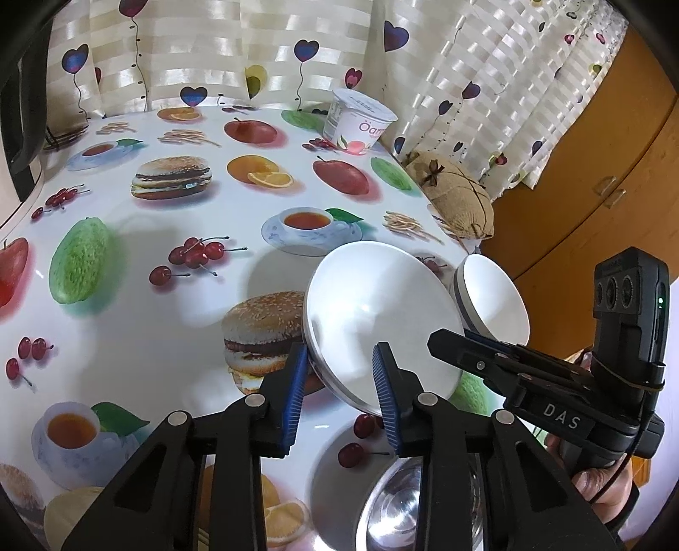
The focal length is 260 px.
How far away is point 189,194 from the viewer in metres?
0.223

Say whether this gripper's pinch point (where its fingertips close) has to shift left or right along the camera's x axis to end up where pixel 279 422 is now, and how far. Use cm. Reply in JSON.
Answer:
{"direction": "left", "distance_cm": 1.8}

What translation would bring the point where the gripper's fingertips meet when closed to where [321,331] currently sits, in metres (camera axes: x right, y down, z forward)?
(-0.009, -0.007, 0.021)

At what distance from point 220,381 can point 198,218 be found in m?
0.149

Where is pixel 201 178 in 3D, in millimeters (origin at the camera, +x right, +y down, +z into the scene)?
(-148, -116, 241)

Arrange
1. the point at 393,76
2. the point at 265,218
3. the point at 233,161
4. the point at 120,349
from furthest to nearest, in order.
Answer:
1. the point at 393,76
2. the point at 233,161
3. the point at 265,218
4. the point at 120,349

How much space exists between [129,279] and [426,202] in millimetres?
408

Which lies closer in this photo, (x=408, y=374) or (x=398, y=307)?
(x=408, y=374)

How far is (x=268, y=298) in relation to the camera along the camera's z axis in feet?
0.661

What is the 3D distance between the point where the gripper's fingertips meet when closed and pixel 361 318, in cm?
4.8

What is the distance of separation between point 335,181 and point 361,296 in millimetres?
211

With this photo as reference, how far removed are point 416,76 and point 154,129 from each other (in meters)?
0.435

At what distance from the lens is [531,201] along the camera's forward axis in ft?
2.414

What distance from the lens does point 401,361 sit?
0.167m

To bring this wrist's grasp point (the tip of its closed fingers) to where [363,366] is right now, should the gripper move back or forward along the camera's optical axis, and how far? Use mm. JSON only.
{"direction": "forward", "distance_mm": 25}

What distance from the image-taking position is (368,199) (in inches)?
13.07

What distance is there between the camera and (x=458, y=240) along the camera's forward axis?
0.367 m

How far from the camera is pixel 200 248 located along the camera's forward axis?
0.199m

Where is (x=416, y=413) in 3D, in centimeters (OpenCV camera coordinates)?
(2.5, 4.1, 7.3)

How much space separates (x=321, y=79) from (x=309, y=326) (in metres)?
0.474

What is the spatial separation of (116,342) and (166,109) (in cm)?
39.1

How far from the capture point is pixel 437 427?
0.206 ft

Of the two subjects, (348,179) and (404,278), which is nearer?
(404,278)

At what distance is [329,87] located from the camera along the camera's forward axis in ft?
1.307

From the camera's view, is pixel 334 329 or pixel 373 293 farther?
pixel 373 293

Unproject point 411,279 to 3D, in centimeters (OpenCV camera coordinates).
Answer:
(5.3, -0.4, 18.1)

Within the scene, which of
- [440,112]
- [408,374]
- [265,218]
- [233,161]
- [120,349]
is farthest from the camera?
[440,112]
